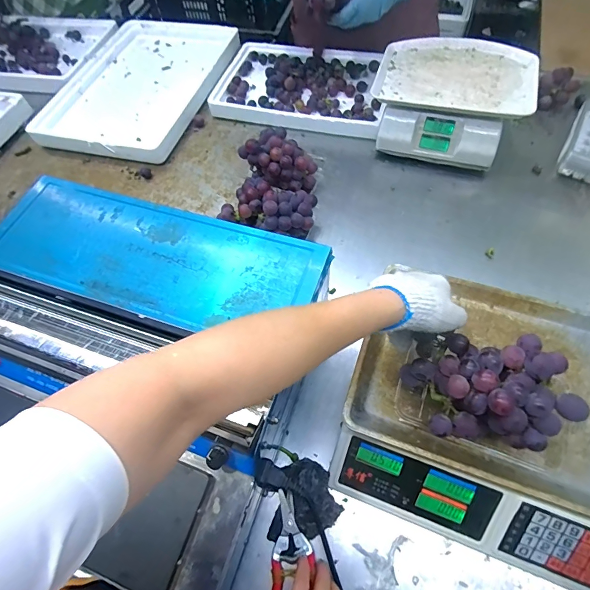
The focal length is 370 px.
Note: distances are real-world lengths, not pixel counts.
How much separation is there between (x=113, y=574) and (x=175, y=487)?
0.10 meters

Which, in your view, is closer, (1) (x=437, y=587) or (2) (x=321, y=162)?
(1) (x=437, y=587)

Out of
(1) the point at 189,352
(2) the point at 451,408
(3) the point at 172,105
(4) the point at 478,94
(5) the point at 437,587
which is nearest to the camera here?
(1) the point at 189,352

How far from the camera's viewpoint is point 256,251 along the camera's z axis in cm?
51.1

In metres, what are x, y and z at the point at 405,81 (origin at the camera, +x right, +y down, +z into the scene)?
(0.229, -0.444, 0.778)

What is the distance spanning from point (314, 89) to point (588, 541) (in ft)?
3.24

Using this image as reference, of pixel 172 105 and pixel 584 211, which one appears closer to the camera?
pixel 584 211

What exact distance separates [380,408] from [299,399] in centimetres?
15.5

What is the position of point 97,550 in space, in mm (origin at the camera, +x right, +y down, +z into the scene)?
(-205, 266, 390)

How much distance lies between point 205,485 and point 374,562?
8.99 inches

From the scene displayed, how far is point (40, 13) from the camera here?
51.51 inches

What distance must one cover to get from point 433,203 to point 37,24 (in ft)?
4.85

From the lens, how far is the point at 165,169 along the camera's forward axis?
88.1cm

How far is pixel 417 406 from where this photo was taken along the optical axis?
0.46m

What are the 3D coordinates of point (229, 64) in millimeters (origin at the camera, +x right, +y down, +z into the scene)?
(-182, -636, 1035)

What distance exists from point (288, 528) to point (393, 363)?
0.25 meters

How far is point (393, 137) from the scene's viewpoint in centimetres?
78.2

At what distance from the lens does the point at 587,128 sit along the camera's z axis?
2.603 feet

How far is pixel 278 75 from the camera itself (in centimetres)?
94.7

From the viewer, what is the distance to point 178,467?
424 millimetres

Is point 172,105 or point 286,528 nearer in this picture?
point 286,528

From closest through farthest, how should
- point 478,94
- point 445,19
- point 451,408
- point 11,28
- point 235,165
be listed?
1. point 451,408
2. point 478,94
3. point 235,165
4. point 11,28
5. point 445,19

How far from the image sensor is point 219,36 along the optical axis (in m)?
1.10
